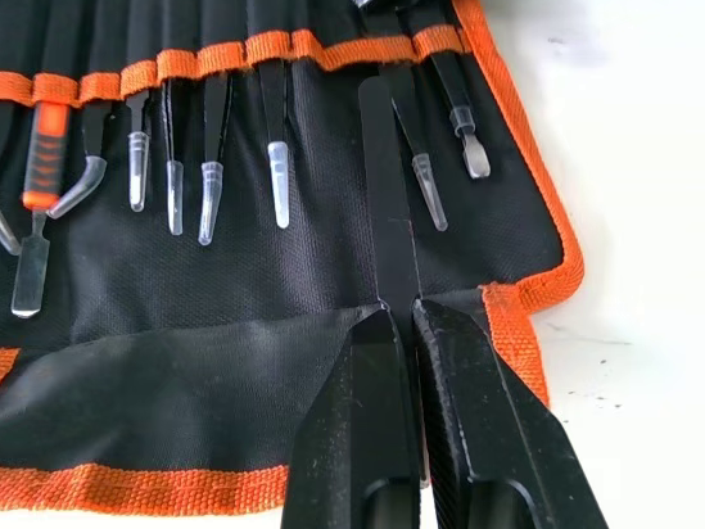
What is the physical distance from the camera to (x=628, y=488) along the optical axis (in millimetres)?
121

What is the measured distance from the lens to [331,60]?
0.17 meters

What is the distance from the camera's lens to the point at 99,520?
115 millimetres

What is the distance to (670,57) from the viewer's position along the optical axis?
0.558 feet

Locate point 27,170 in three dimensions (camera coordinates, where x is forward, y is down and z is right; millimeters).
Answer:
(153, -29, -99)

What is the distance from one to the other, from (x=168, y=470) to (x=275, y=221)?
0.07 m

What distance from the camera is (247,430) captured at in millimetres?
126

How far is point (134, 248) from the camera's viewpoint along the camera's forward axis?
5.74 inches

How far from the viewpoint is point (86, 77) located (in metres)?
0.17

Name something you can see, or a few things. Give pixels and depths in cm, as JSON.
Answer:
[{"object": "slim black tweezer", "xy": [385, 209], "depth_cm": 12.2}]

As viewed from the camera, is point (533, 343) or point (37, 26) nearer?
point (533, 343)

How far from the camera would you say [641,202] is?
0.493ft

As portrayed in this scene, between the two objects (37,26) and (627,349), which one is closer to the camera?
(627,349)

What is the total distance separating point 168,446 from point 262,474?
0.97 inches

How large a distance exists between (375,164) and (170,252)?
0.06 meters

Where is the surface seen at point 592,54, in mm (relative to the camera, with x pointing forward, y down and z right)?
(173, -72, 83)

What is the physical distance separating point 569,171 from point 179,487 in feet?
0.46
